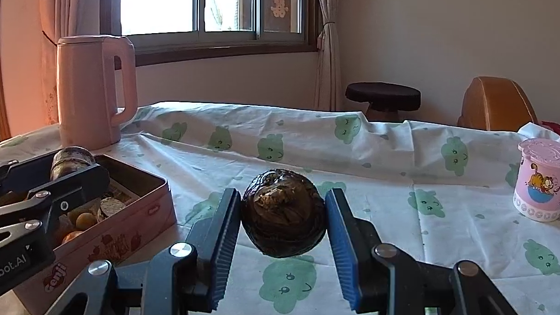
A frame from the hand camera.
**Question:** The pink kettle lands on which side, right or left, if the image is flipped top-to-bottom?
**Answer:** left

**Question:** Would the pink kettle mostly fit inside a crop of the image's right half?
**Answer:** no

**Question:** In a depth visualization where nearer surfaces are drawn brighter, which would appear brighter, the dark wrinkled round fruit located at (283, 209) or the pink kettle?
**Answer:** the dark wrinkled round fruit

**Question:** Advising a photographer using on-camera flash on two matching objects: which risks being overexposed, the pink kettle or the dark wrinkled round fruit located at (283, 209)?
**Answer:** the dark wrinkled round fruit

